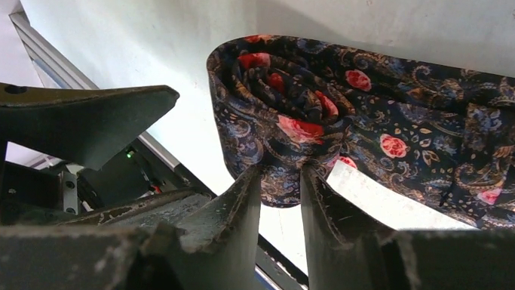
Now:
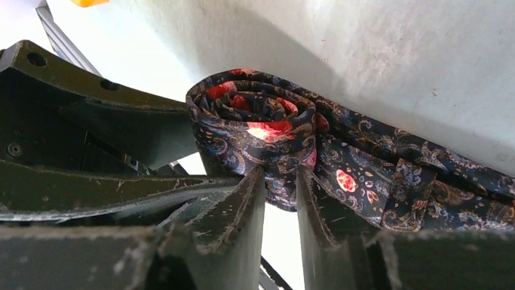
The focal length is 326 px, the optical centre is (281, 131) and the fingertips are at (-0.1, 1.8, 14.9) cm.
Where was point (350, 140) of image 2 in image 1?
[399, 95]
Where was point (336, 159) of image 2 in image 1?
[381, 121]
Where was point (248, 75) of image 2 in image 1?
[267, 41]
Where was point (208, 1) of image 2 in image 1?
out of view
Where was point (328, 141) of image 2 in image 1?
[370, 102]
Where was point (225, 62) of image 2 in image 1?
[237, 30]
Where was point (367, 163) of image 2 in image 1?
[424, 118]
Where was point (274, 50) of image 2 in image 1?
[300, 4]
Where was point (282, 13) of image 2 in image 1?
out of view
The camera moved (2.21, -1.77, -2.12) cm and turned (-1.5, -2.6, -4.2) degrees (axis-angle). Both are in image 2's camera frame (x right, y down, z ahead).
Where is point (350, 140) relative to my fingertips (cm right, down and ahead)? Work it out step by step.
In image 1: (399, 95)
Lens distortion: small
With the camera's turn undone = (399, 95) rotated by (1.5, 2.6, 4.2) degrees = (419, 95)
Disparity in x = 419 - 350 = 69 px
Pixels from centre = 419 - 281 = 138 px
Depth = (focal length * move right - pixels from centre * move ahead) / disparity = (326 * 2.21 - 138 * (-2.12)) / 69 = (720.46 - (-292.56)) / 69 = 1013.02 / 69 = 14.7 cm
Right of the camera = (x - centre x) * depth / focal length = (350 - 281) * 14.7 / 326 = 3.1 cm
Down from the camera = (y - centre y) * depth / focal length = (140 - 131) * 14.7 / 326 = 0.4 cm
From the fingertips = (right, down, depth) - fingertips = (3.1, 0.4, 14.7) - (-0.1, 1.8, 14.9) = (3.2, -1.4, -0.2) cm
Would the fingertips close on that exact spot? maybe
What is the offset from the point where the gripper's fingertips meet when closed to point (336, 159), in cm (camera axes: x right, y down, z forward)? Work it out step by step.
In image 1: (381, 121)
Lens distortion: small
With the camera's turn undone = (381, 121) rotated by (1.5, 2.6, 4.2) degrees = (398, 120)
Disparity in x = 398 - 336 = 62 px
Pixels from centre = 398 - 281 = 117 px
Depth = (focal length * move right - pixels from centre * move ahead) / disparity = (326 * 2.21 - 117 * (-2.12)) / 62 = (720.46 - (-248.04)) / 62 = 968.5 / 62 = 15.6 cm
Right of the camera = (x - centre x) * depth / focal length = (336 - 281) * 15.6 / 326 = 2.6 cm
Down from the camera = (y - centre y) * depth / focal length = (159 - 131) * 15.6 / 326 = 1.3 cm
From the fingertips = (right, down, depth) - fingertips = (2.6, 1.3, 15.6) - (-0.1, 1.8, 14.9) = (2.7, -0.5, 0.7) cm
Would the fingertips close on that exact spot? maybe
